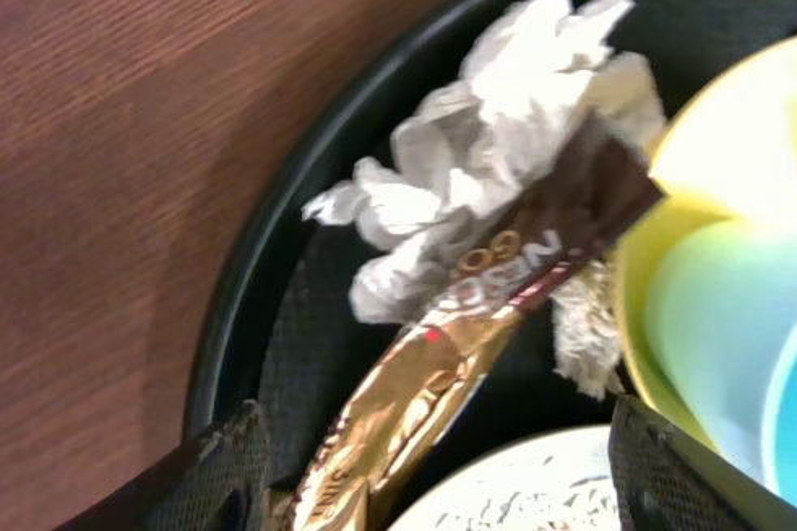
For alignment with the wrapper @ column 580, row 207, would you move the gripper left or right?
right
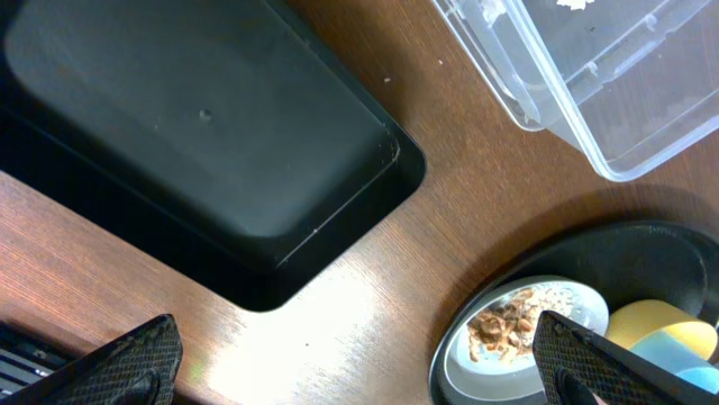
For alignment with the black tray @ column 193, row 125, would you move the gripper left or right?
left
